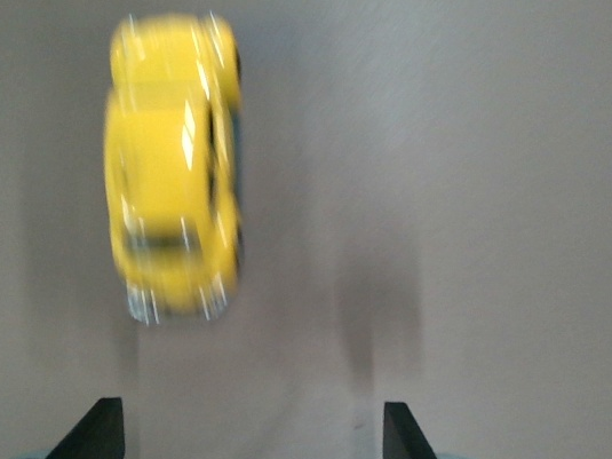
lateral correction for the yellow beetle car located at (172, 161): left
